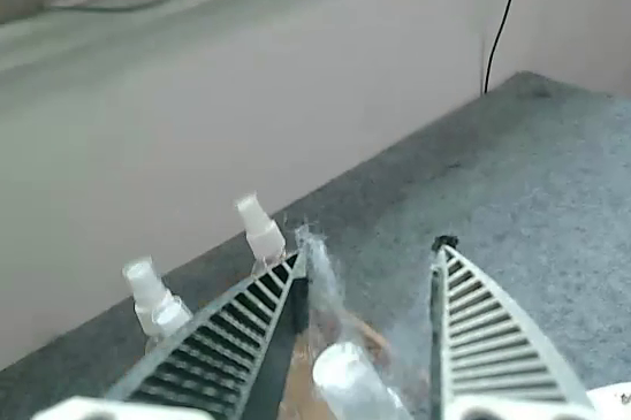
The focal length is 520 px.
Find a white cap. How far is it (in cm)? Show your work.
Pixel: (266, 241)
Edge pixels: (247, 234), (274, 221)
Span in the image = sqrt((274 - 247)**2 + (234 - 221)**2) = 30 px
Real span ~ 2.0 cm
Depth = focal length * real span / span in the image = 520 * 2.0 / 30 = 34.7 cm
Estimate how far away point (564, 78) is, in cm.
84.7
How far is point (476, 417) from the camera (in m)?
0.08
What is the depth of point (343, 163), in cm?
63.1
